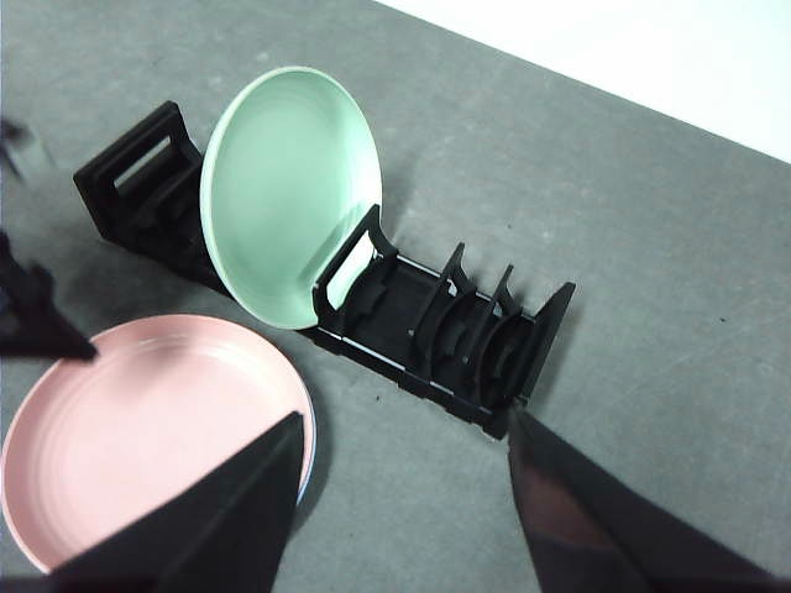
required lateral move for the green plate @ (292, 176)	left
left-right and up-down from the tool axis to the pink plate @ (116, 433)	left 21 cm, down 17 cm
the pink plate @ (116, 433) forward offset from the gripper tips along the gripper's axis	25 cm
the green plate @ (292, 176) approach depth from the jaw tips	35 cm
